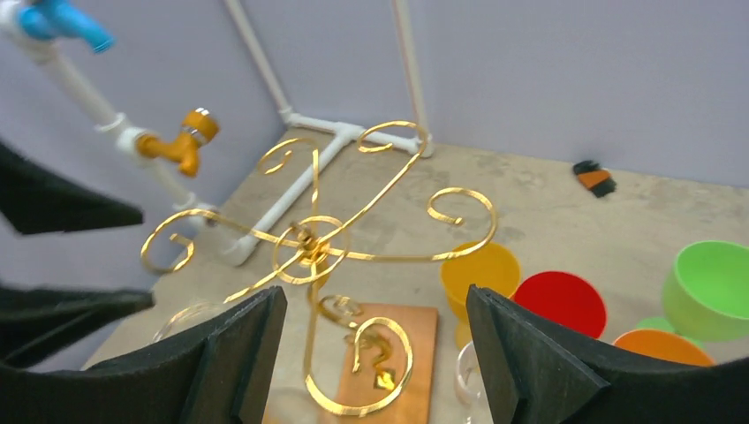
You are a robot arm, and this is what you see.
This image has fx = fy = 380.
Q: Does the blue tap @ 50,19 lie left or right of the jaws?
A: Left.
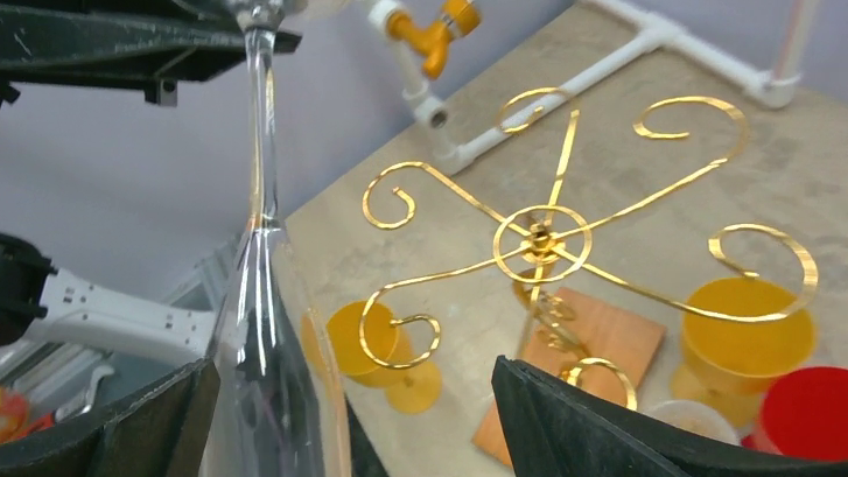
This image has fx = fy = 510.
Q: Does the red cup @ 801,423 lie left or right of the jaws?
A: Right.
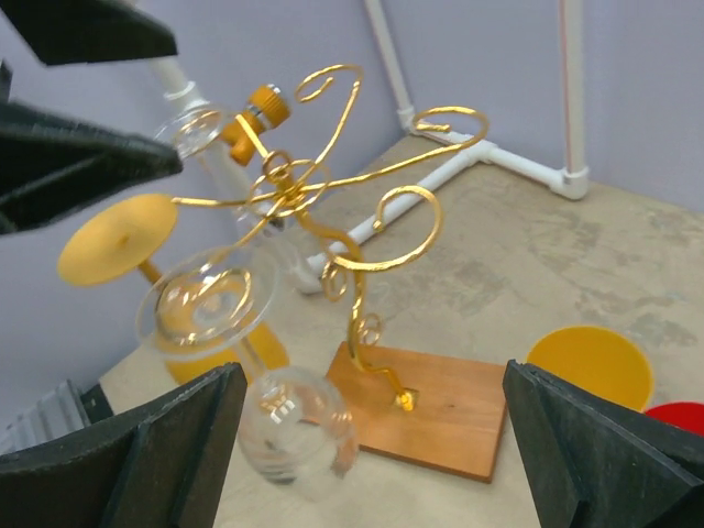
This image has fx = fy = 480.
Q: Does the red bowl @ 701,418 lie left or right of the jaws?
A: Right.
